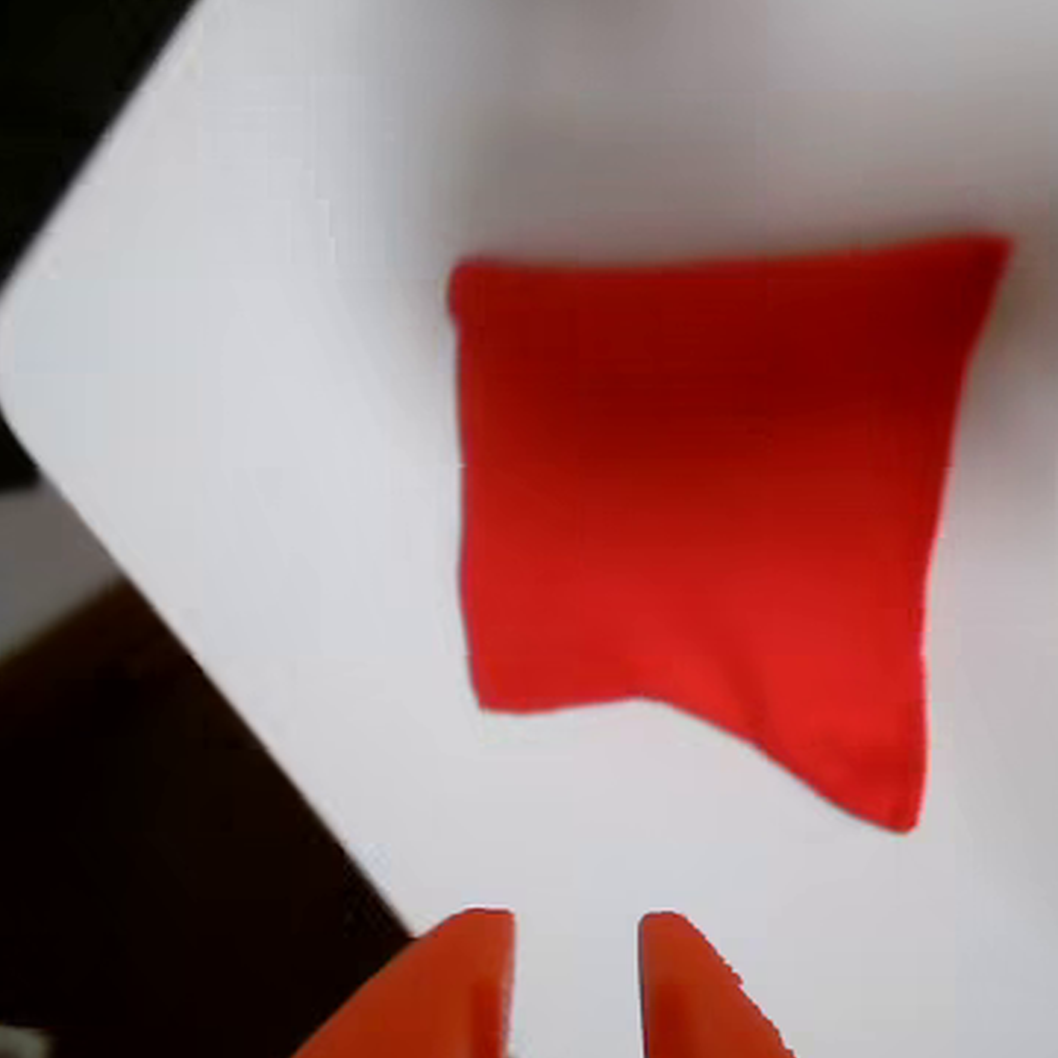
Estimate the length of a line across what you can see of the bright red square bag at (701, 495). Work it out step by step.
Physical span ≈ 10.7 cm
Edges: (461, 457), (934, 532)
Apparent span = sqrt((934 - 461)^2 + (532 - 457)^2) = 479 px
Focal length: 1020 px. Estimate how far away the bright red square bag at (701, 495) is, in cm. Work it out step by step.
Distance from the camera = focal length * physical span / apparent span = 1020 * 10.7 / 479 = 22.8 cm
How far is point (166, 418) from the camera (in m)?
0.276
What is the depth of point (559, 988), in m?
0.301
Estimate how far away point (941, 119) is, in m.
0.184
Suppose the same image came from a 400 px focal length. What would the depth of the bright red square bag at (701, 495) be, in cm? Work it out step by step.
Distance from the camera = focal length * physical span / apparent span = 400 * 10.7 / 479 = 8.9 cm
